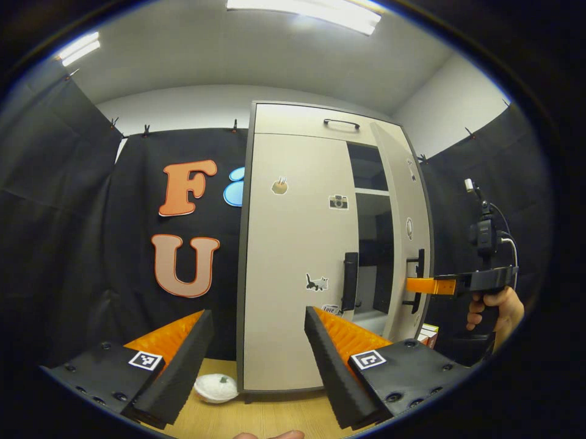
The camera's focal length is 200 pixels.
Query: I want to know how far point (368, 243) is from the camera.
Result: 0.757 metres
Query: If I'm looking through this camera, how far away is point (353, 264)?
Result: 0.389 metres
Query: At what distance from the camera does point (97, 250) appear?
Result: 0.499 metres
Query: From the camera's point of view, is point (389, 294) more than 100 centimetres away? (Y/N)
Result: N
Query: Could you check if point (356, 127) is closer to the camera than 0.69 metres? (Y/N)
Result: Y
